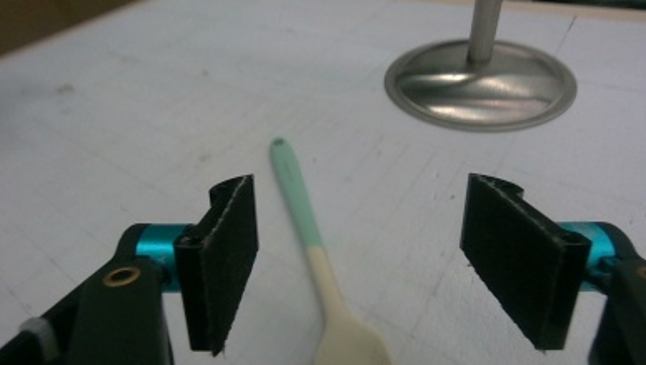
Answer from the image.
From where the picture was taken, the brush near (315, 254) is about 19.5 centimetres away.
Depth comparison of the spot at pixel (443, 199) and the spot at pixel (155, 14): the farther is the spot at pixel (155, 14).
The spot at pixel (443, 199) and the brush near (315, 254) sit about 8.3 centimetres from each other.
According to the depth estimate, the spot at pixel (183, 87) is 35.6 centimetres from the camera.
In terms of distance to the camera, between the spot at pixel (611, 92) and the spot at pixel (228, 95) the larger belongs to the spot at pixel (228, 95).
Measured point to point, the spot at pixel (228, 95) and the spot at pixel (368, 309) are 24.1 centimetres apart.
